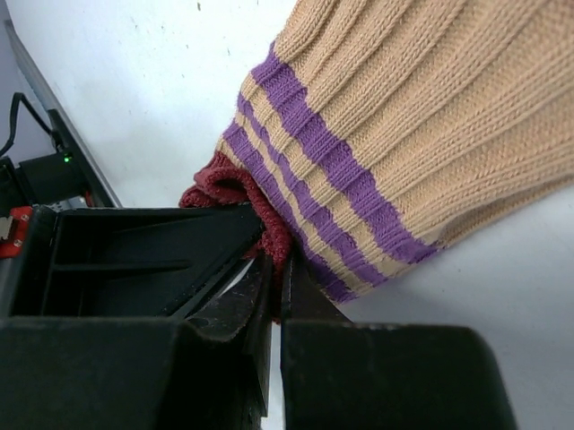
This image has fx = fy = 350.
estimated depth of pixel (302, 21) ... 0.096 m
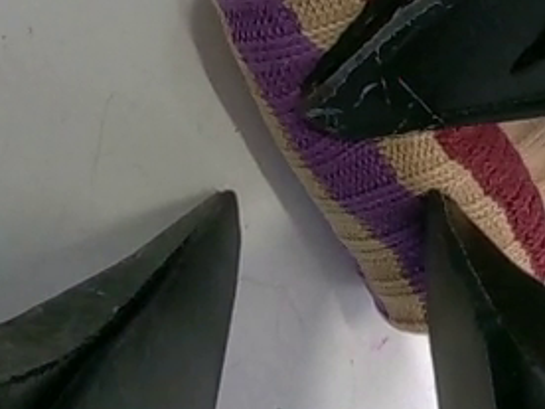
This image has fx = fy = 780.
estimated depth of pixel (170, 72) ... 0.141 m
